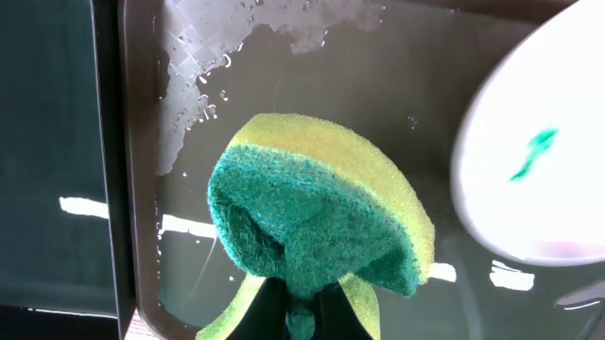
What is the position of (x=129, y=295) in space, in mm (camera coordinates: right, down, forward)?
(-137, 98, 239)

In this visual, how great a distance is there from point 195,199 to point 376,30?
166 millimetres

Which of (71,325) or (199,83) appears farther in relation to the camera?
(71,325)

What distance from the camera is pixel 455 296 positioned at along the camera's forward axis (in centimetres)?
25.5

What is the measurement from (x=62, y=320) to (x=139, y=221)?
123mm

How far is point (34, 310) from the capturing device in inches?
10.05

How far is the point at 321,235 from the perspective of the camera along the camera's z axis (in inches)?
3.01

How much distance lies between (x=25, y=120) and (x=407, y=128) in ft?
0.834

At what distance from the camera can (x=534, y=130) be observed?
19.4 centimetres

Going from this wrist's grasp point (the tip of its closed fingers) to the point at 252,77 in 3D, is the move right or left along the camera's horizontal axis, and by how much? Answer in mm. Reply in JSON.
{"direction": "left", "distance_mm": 31}

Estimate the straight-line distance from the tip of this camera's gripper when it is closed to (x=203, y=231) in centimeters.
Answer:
15.6

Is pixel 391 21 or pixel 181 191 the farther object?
pixel 181 191

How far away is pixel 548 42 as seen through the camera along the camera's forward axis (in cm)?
16.2

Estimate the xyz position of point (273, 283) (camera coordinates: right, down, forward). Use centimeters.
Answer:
(-0.8, 2.9, 7.7)

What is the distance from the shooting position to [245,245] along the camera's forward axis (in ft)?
0.279

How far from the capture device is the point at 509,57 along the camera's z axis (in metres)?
0.185

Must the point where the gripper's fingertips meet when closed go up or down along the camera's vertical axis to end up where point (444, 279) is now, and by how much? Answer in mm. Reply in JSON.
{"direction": "down", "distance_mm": 55}

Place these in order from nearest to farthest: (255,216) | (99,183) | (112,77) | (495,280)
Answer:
1. (255,216)
2. (112,77)
3. (99,183)
4. (495,280)

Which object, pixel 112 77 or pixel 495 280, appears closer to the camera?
pixel 112 77

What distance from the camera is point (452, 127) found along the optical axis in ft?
0.673

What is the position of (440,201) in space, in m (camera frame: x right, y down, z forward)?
(0.100, 0.023, 0.224)

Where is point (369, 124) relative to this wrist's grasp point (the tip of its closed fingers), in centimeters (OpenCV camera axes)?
(4.5, -6.5, 10.9)

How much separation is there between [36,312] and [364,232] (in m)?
0.317

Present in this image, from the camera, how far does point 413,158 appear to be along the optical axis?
212 millimetres

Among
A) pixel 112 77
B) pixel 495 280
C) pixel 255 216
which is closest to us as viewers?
pixel 255 216

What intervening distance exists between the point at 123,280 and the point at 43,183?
9.0 centimetres

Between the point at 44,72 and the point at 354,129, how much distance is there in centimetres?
20.0
